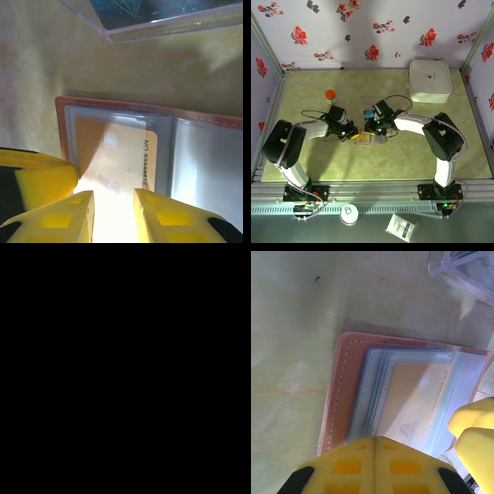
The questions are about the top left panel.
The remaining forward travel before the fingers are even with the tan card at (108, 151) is 2.4 cm.
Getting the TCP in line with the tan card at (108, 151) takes 0.2 cm to the left and 1.0 cm up.
